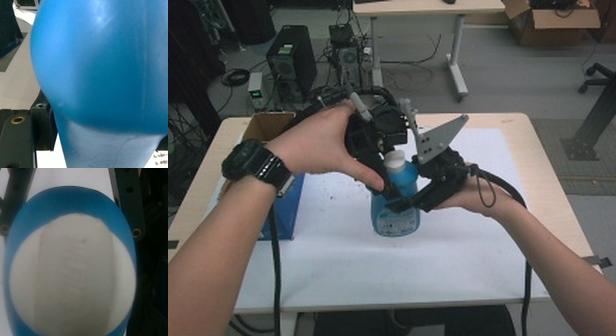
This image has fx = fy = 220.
### Point x=103, y=239 or point x=4, y=223: which one is farther away from the camera?
point x=4, y=223

### Less than 0.038 m from the camera: is that where point x=34, y=211 is?
no

### Under 0.1 m from the camera, the white cap located at x=72, y=283?
yes

